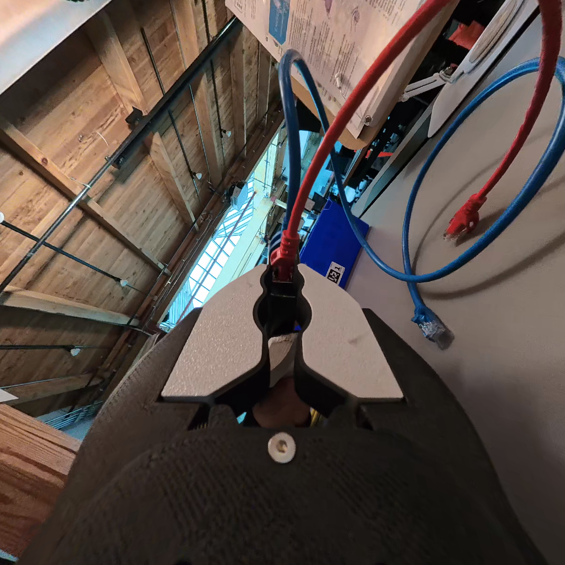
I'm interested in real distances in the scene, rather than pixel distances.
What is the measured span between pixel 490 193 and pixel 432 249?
59 millimetres

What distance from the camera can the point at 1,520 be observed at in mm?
566

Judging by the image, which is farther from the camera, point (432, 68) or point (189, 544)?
point (432, 68)

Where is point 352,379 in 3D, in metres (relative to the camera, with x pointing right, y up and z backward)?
(0.020, -0.028, -0.068)

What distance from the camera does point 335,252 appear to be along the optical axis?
46.7 centimetres

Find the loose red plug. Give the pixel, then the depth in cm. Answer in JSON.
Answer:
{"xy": [461, 218], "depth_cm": 18.1}

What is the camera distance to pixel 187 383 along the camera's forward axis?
6.7 cm

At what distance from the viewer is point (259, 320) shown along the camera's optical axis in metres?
0.099

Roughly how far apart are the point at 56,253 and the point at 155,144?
6.232ft

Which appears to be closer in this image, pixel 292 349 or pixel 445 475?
pixel 445 475

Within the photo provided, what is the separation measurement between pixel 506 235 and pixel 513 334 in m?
0.070

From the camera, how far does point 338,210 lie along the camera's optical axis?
19.00 inches

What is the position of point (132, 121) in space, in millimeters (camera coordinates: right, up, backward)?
(-1745, 1868, -2758)

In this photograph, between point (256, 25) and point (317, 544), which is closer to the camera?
point (317, 544)

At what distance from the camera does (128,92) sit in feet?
8.612

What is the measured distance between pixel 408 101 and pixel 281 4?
5.497ft

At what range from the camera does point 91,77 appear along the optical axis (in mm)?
2381

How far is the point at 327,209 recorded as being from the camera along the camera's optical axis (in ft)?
1.567

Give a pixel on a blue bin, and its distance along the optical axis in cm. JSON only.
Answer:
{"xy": [333, 244], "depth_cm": 46.8}
